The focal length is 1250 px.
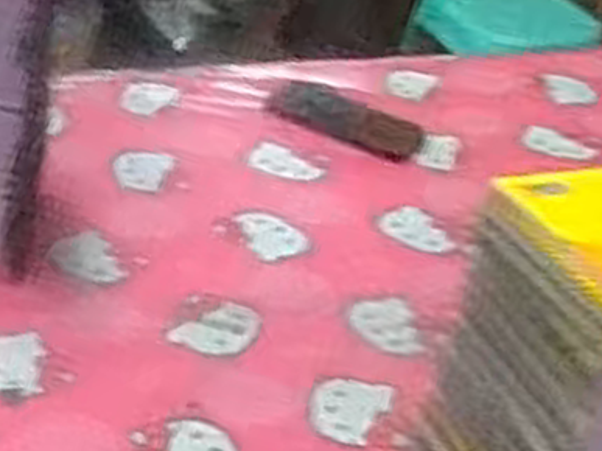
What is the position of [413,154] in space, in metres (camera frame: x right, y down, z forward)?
(0.115, -0.075, 1.378)

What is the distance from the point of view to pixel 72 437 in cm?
90.1

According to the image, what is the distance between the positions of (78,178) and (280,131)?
256 millimetres

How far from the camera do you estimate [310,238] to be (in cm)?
119.7

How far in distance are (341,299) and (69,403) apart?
29.1 cm

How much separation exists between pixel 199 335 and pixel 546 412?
15.96 inches

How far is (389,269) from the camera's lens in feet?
3.867

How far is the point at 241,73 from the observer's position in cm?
151.0

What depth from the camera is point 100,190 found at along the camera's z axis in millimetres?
1219

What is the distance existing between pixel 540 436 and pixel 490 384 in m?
0.049

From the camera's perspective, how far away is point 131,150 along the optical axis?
4.248ft

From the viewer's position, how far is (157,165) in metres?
1.276

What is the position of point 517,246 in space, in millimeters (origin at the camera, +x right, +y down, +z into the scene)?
(110, 11, 685)

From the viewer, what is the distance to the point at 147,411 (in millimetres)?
940

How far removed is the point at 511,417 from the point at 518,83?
0.943 meters

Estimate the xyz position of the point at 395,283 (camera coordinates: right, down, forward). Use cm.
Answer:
(8.2, 5.3, 116.2)

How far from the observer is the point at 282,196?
127.0cm
